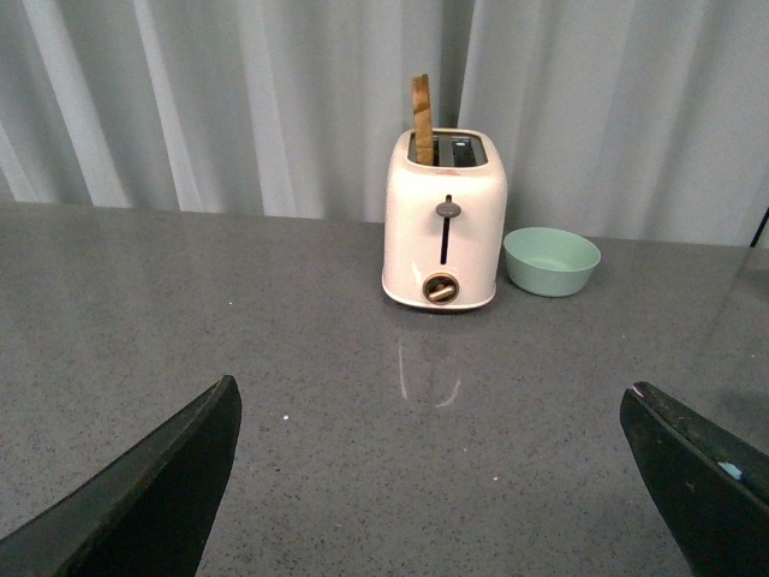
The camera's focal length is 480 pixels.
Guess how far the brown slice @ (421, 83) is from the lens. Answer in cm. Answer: approximately 51.7 centimeters
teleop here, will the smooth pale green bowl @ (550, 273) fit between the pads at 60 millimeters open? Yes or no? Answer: no
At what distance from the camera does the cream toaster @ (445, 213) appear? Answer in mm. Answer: approximately 465 millimeters
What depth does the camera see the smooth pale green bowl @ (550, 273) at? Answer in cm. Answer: approximately 57.0 centimeters
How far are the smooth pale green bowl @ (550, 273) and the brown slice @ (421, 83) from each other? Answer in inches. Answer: approximately 10.3 inches
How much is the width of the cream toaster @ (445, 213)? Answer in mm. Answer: approximately 123 millimeters
